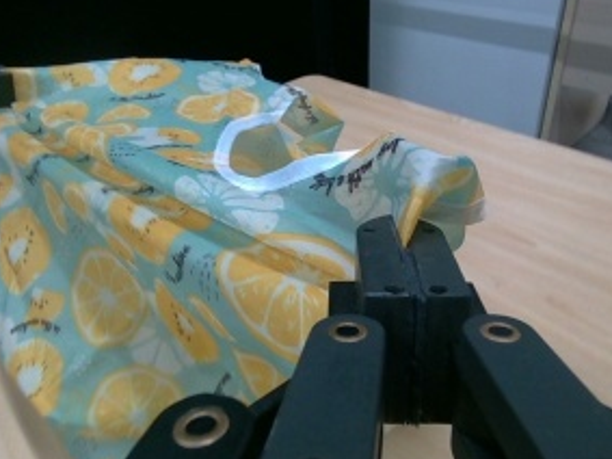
which is deeper the point at (507, 55) or the point at (383, 128)
A: the point at (383, 128)
B: the point at (507, 55)
B
Which would the camera see as farther away: the point at (59, 156) or the point at (370, 345)?
A: the point at (59, 156)
B: the point at (370, 345)
A
The point at (390, 204) from the point at (314, 349), distance?
A: 3.7 cm
B: 8.2 cm
C: 2.5 cm
D: 5.5 cm
B
Let me know the depth of the point at (22, 83).
A: 86.4 cm
B: 52.4 cm
C: 142.5 cm
D: 31.8 cm
D
